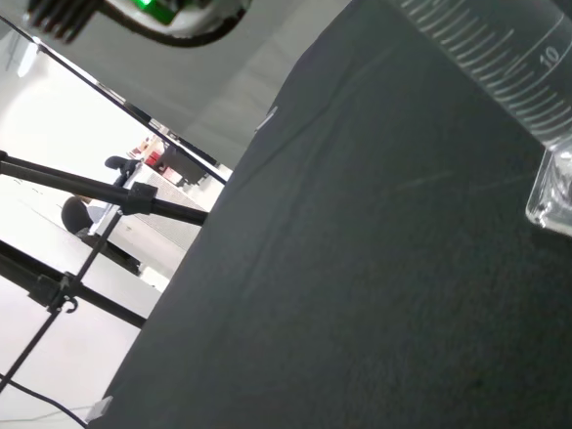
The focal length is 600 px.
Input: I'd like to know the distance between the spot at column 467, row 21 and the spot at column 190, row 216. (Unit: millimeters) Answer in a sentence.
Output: The straight-line distance between the spot at column 467, row 21 and the spot at column 190, row 216 is 598 mm.
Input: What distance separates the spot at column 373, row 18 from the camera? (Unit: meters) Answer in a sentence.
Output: The range from the camera to the spot at column 373, row 18 is 0.603 m.
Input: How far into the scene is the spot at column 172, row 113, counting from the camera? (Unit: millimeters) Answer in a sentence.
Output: Along the camera's viewing axis, the spot at column 172, row 113 is 1328 mm out.
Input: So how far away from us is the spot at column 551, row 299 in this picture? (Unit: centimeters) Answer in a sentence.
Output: The spot at column 551, row 299 lies at roughly 16.1 cm from the camera.
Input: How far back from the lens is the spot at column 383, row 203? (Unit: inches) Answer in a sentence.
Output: From the viewpoint of this photo, the spot at column 383, row 203 is 11.5 in away.
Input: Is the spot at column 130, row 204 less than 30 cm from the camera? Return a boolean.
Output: False
